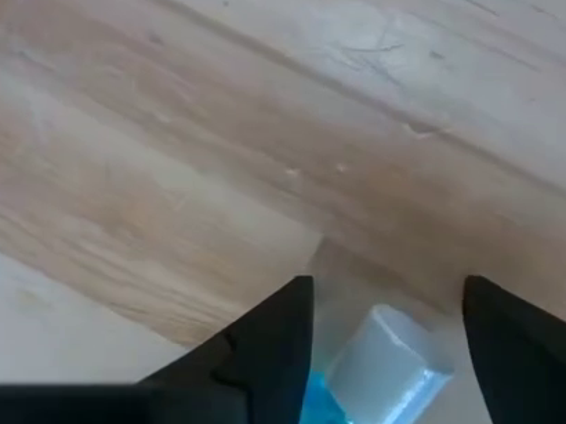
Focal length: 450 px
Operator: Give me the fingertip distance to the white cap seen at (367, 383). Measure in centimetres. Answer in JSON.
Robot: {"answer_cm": 2.2}
